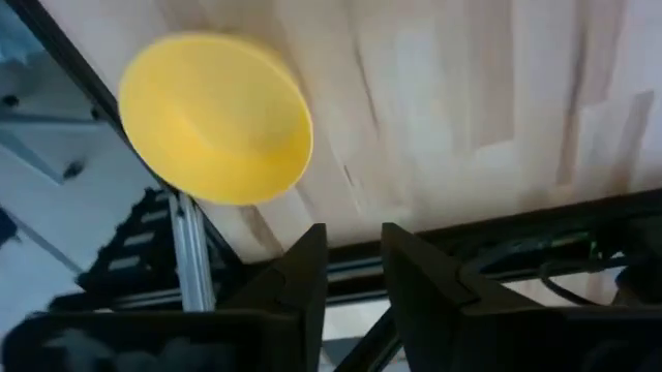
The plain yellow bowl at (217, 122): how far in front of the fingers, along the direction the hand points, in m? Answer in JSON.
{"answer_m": 0.151}
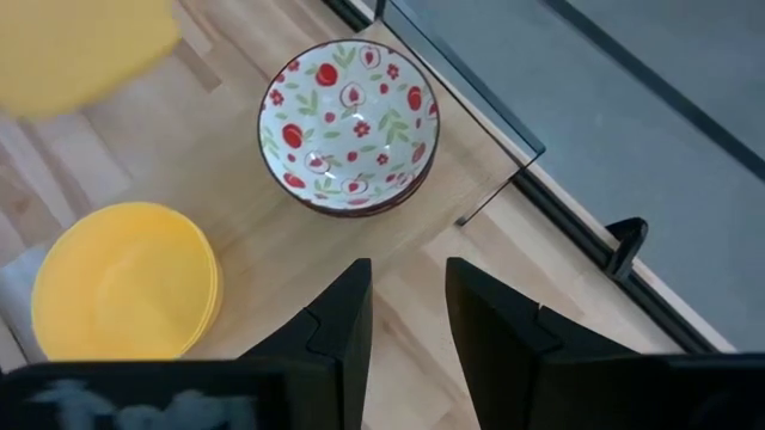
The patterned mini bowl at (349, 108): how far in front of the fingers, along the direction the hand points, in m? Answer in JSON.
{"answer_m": 0.214}
